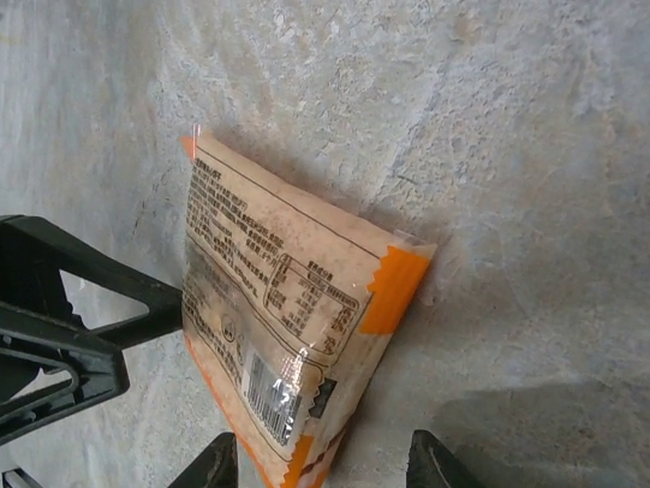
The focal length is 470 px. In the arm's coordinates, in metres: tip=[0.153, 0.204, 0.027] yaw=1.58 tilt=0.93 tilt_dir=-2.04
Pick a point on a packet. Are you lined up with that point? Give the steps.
Packet: at (274, 321)
Where the gripper would land if lowered straight down: (389, 433)
Offset right in the image ≈ -0.020 m
Offset up in the image ≈ 0.025 m
Image right, in the arm's axes = (cos(yaw), sin(yaw)) = (cos(1.58), sin(1.58)) = (-0.009, 1.000)
Image up, in the arm's axes = (-sin(yaw), cos(yaw)) = (-1.000, -0.009)
Move = offset right × image right + offset up × image up = -0.020 × (-0.009, 1.000) + 0.025 × (-1.000, -0.009) = (-0.025, -0.020) m
Target = tip + move = (0.153, 0.204) + (-0.025, -0.020) = (0.128, 0.184) m
Distance to move = √((-0.025)² + (-0.020)²) = 0.032 m
Lined up (within 0.02 m)? 0.032 ≥ 0.02, so no
